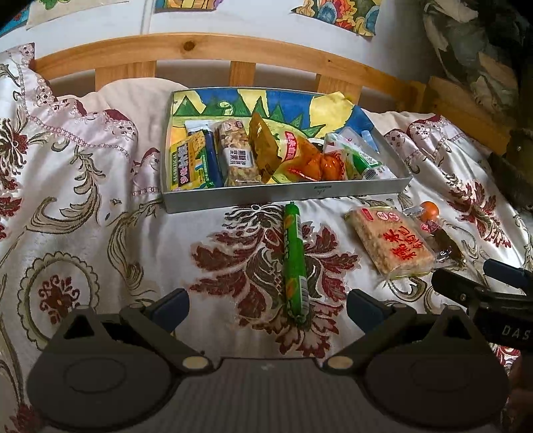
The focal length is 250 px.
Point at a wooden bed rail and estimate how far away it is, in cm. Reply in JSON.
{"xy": [213, 49], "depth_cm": 35.0}
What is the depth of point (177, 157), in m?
0.290
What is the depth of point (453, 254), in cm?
22.6
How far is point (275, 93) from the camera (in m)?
0.419
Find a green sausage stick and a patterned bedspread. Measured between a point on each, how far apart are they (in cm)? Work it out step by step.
Green sausage stick: pixel (293, 259), depth: about 21.8 cm
Patterned bedspread: pixel (83, 199), depth: about 17.8 cm
Offset across the image: about 19.9 cm
Depth offset = 21.8 - 17.8 = 4.0 cm
Total distance = sqrt(offset across the image^2 + depth offset^2) = sqrt(19.9^2 + 4.0^2) = 20.3 cm
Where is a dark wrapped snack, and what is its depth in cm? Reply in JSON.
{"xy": [445, 244], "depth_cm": 23.9}
